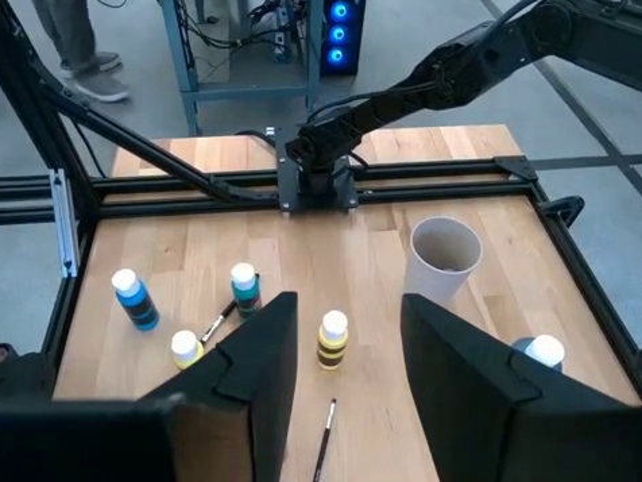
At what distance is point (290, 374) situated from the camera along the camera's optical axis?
0.090m

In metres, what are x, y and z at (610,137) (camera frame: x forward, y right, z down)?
(2.234, 1.472, -0.529)

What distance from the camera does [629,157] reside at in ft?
7.017

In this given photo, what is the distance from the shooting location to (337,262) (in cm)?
65.5

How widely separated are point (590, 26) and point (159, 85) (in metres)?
2.356

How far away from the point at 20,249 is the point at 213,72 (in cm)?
110.7

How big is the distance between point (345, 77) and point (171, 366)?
2.214 m

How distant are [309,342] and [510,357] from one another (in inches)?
20.37

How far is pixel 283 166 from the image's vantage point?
2.417 feet

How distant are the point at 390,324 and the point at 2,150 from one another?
7.131 feet

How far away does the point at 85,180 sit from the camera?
2.091 ft

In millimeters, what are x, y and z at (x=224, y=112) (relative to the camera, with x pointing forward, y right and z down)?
(2148, -477, -632)

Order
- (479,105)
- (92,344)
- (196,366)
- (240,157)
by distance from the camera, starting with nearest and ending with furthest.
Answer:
1. (196,366)
2. (92,344)
3. (240,157)
4. (479,105)

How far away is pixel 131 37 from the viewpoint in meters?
2.617

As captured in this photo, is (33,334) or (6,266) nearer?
(33,334)

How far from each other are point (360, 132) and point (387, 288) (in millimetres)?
222

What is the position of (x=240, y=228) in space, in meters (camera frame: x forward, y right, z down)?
(0.689, -0.127, -0.019)

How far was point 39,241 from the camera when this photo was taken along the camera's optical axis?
5.544 ft

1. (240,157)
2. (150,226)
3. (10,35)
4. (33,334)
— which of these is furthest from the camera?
(33,334)

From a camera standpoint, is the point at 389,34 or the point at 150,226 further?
the point at 389,34

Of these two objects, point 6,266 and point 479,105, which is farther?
point 479,105

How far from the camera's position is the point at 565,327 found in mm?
603

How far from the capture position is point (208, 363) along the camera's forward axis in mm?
68
